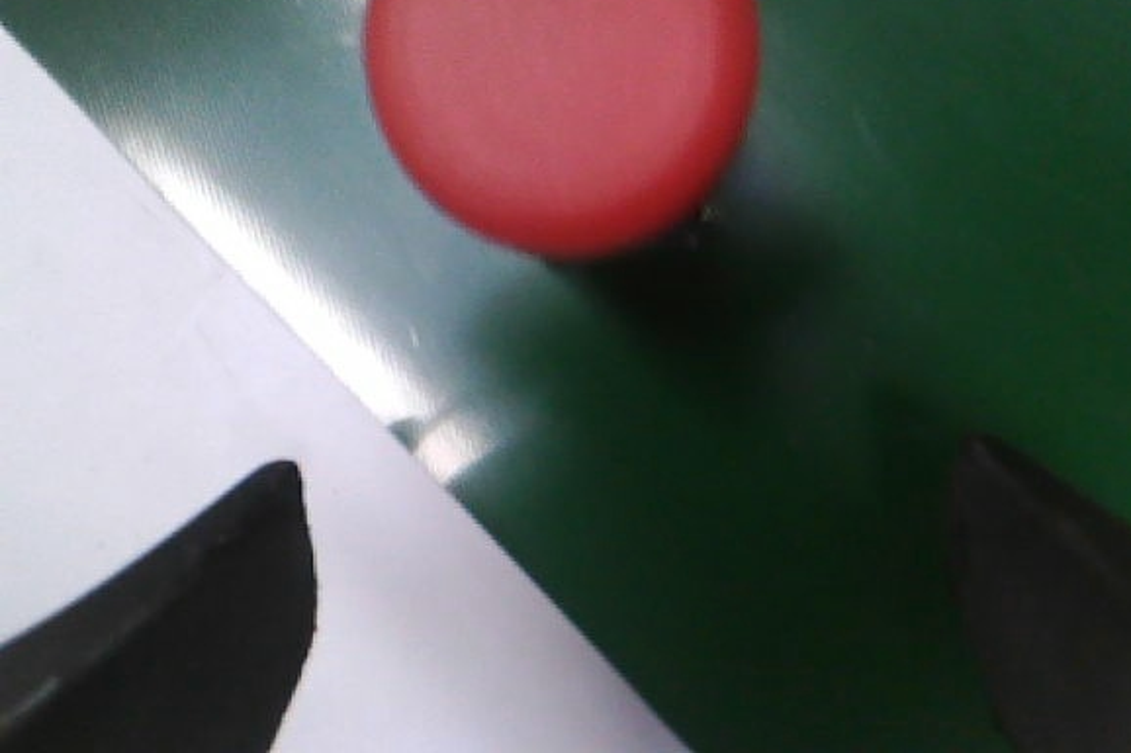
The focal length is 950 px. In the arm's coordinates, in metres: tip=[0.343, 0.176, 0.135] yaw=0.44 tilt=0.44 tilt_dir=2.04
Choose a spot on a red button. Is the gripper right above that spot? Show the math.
Red button: at (562, 18)
Going straight down, the gripper lands at: (640, 471)
Gap right in the image ≈ -0.004 m
Gap up in the image ≈ 0.047 m
Image right, in the arm's axes = (cos(yaw), sin(yaw)) = (cos(0.44), sin(0.44)) = (0.905, 0.426)
Image up, in the arm's axes = (-sin(yaw), cos(yaw)) = (-0.426, 0.905)
Move = gap right × image right + gap up × image up = -0.004 × (0.905, 0.426) + 0.047 × (-0.426, 0.905) = (-0.024, 0.041) m
Goal = tip + move = (0.343, 0.176) + (-0.024, 0.041) = (0.319, 0.217) m
Distance to move = √((-0.024)² + 0.041²) = 0.048 m
Lined up (within 0.02 m)? 0.048 ≥ 0.02, so no
